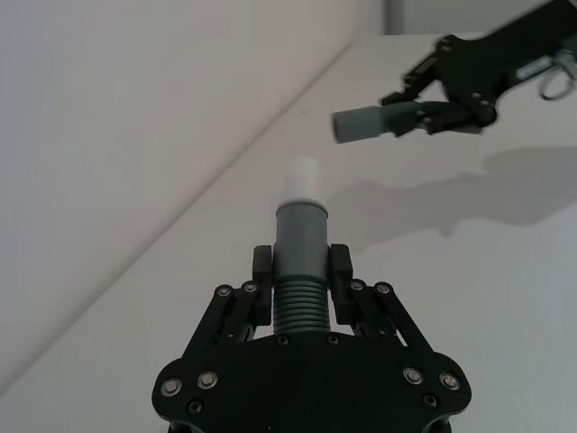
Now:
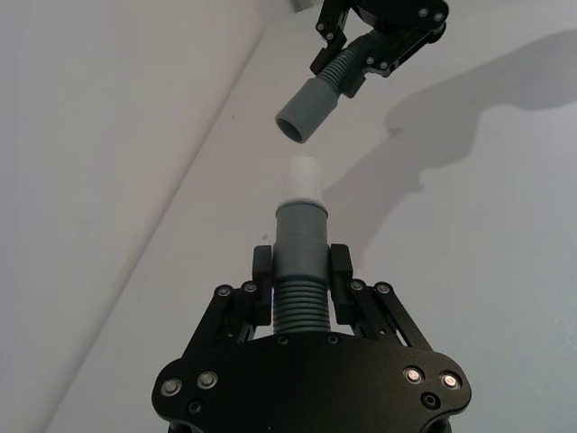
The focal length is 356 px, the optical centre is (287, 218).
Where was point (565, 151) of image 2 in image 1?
out of view
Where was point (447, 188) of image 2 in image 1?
[518, 245]
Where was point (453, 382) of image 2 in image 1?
on the gripper
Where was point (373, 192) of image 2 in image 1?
[441, 226]
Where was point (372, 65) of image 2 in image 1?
moved
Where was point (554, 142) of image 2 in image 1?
out of view
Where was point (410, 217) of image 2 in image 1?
[474, 262]
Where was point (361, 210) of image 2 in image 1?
[424, 239]
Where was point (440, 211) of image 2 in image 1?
[506, 265]
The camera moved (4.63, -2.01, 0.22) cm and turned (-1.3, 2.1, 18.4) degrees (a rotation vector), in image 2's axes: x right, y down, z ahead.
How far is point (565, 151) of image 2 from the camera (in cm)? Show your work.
Same point in image 1: out of view, so can't triangulate
Depth ≈ 29.3 cm
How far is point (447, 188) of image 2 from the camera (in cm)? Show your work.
Same point in image 1: (518, 245)
Lens distortion: small
With the camera's turn undone = (518, 245) rotated by (1.3, -2.1, -18.4) degrees = (496, 166)
Parallax in x = 496 - 447 = 49 px
Pixels from centre = 496 - 287 = 209 px
Depth = (focal length · move right - pixels from centre · move ahead) / parallax = (356 · 4.63 - 209 · 0.22) / 49 = (1648.28 - 45.98) / 49 = 1602.3 / 49 = 32.7 cm
